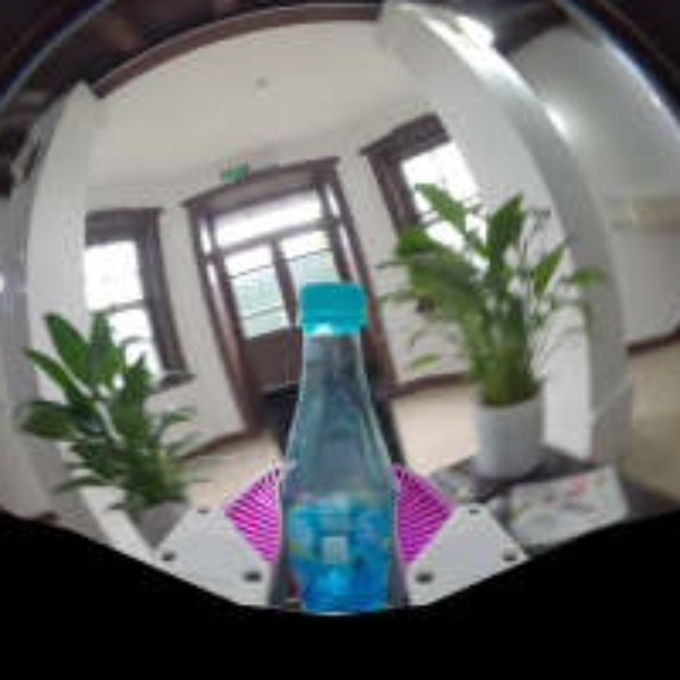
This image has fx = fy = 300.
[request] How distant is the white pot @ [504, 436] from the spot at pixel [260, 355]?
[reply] about 11.5ft
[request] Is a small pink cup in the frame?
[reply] no
